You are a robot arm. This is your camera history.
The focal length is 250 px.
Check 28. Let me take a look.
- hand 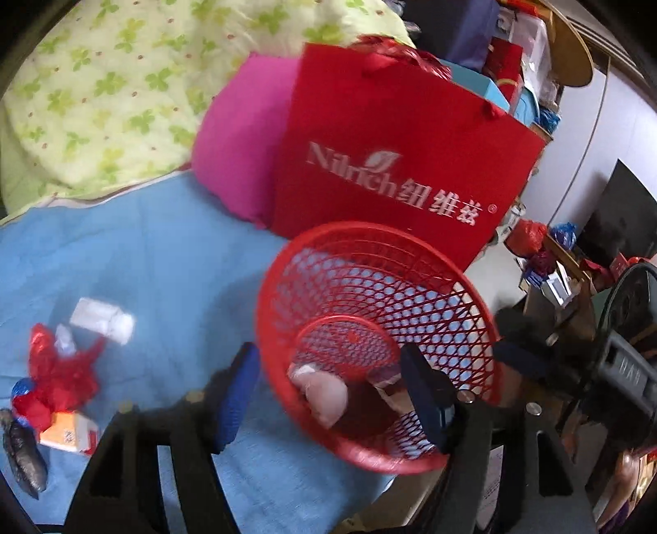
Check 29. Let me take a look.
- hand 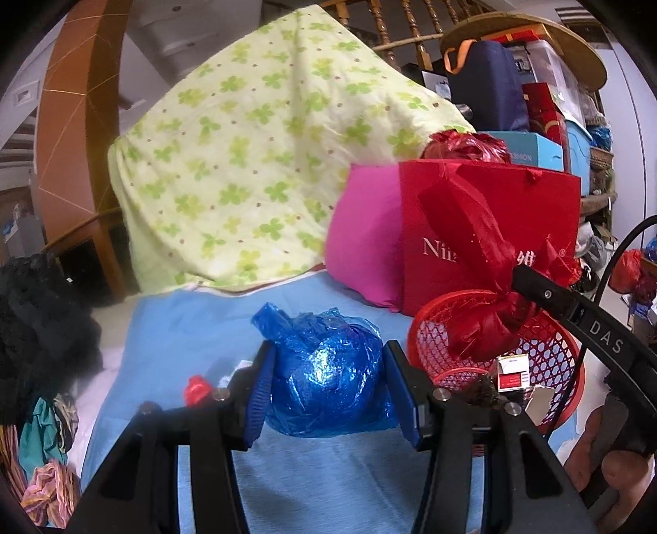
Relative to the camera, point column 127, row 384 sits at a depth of 433 mm.
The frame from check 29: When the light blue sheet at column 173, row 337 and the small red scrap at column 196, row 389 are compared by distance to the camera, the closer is the small red scrap.
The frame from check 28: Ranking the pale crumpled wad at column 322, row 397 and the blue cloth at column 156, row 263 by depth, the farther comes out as the blue cloth.
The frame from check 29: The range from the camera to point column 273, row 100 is 894 mm.
